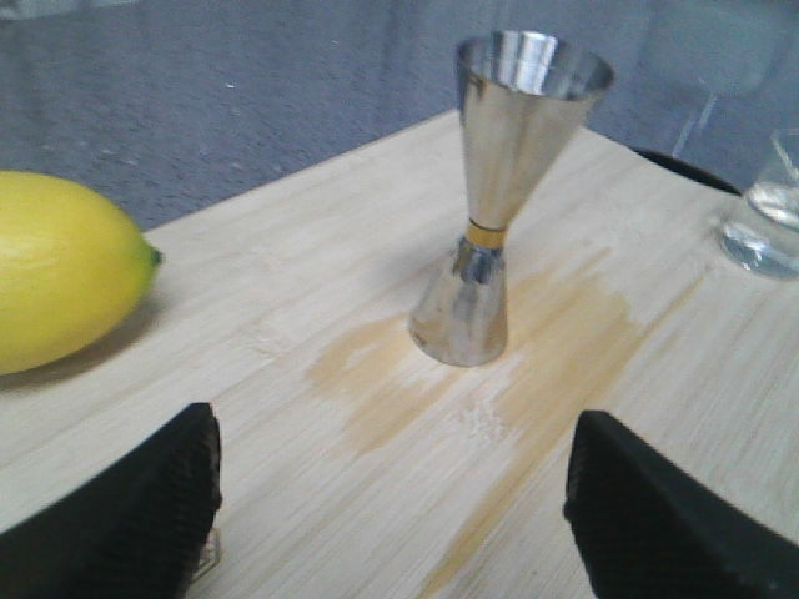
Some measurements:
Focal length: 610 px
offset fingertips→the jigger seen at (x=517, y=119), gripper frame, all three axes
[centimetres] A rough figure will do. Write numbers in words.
Three centimetres to the right, five centimetres up and seven centimetres forward
